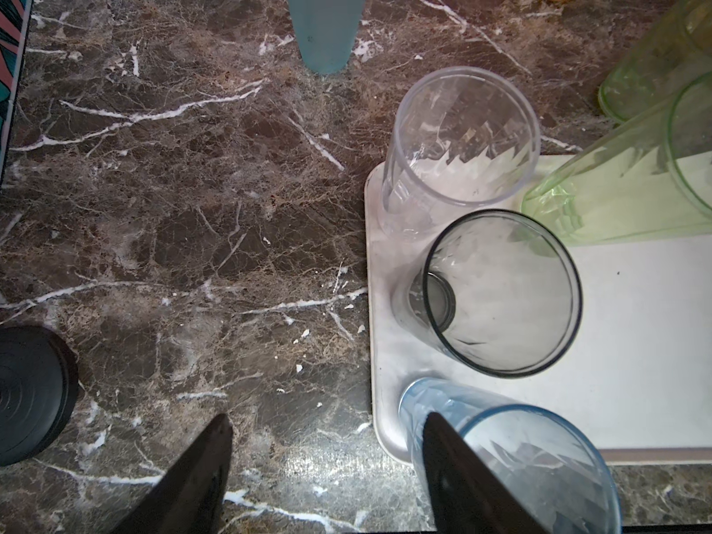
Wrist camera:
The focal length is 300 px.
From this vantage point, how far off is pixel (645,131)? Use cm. about 18.9 centimeters
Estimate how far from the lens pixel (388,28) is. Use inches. about 13.9 inches
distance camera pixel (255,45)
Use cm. about 33.2 centimeters
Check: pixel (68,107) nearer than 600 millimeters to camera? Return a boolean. true
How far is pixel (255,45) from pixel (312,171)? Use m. about 0.162 meters
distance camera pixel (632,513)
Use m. about 0.295 meters
